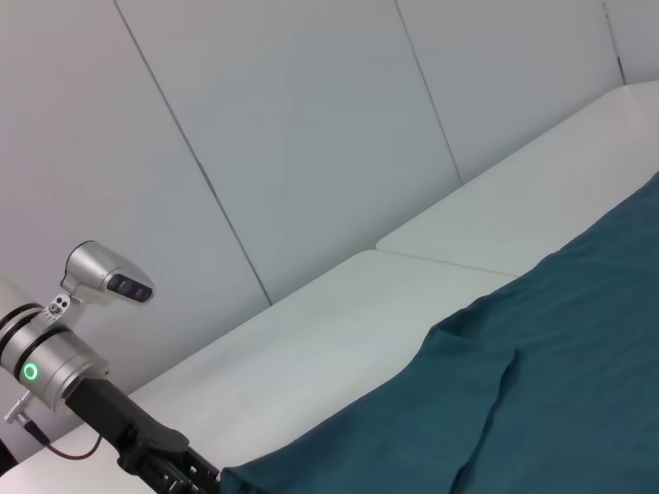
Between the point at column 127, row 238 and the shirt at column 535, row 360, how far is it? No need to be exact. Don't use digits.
fifty-eight centimetres

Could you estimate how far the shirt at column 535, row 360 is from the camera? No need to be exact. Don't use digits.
fifty-two centimetres

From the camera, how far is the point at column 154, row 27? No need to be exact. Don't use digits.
eighty-three centimetres

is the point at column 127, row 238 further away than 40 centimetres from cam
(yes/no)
yes

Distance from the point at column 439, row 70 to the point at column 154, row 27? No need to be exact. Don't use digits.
forty-five centimetres

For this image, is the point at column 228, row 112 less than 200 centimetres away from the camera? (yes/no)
yes

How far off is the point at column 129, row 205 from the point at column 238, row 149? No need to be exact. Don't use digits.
seventeen centimetres

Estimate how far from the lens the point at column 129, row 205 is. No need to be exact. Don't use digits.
eighty-six centimetres

